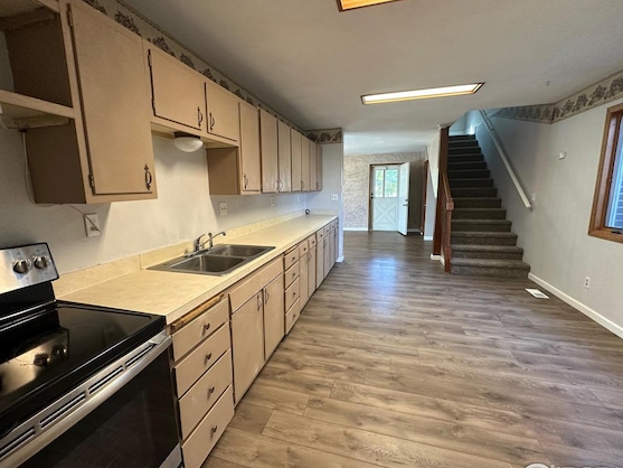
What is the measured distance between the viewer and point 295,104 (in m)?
3.45

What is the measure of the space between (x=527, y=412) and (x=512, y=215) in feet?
12.7

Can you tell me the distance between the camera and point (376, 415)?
1.75m

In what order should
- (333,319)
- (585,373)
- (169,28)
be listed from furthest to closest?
1. (333,319)
2. (585,373)
3. (169,28)

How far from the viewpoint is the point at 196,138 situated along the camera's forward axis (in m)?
1.83

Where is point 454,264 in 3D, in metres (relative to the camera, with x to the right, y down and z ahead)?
(2.21, 0.48, 4.56)

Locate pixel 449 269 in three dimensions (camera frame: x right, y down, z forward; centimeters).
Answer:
(214, 55, 457)

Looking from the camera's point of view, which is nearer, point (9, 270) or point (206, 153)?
point (9, 270)

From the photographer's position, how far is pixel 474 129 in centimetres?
683

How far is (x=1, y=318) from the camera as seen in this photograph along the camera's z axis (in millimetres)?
975

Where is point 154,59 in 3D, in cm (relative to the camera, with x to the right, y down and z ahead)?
(-80, -88, 142)

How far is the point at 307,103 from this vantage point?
11.2ft

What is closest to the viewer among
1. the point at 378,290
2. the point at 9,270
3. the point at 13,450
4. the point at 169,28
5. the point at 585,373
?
the point at 13,450

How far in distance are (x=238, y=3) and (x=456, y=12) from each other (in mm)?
1264

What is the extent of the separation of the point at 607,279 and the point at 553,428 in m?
1.98

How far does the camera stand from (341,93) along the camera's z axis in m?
3.08

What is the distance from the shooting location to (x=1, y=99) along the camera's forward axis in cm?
82

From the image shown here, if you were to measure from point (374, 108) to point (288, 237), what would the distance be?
2169 mm

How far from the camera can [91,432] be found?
2.61ft

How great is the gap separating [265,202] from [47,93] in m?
2.50

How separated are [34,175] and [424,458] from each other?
2256mm

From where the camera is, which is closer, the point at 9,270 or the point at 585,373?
the point at 9,270

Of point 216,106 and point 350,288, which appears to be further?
point 350,288
